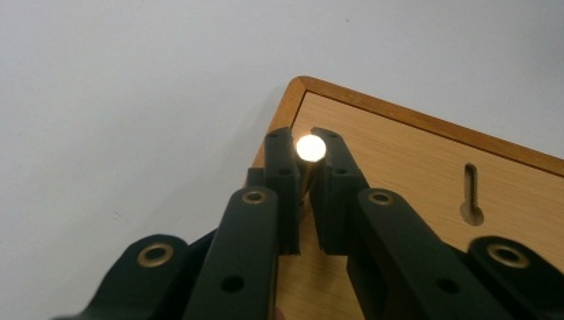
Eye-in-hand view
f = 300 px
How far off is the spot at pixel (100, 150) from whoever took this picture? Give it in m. 0.135 m from the camera.
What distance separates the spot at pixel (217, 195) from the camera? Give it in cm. Roughly 13.1 cm.
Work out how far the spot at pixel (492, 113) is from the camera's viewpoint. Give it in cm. Somewhere near 17.2 cm.
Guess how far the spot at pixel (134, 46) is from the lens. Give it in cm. Close to 16.9 cm.
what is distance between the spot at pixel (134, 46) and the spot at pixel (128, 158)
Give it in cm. Looks like 7.4 cm.
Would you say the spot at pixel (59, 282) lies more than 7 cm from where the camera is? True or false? True.
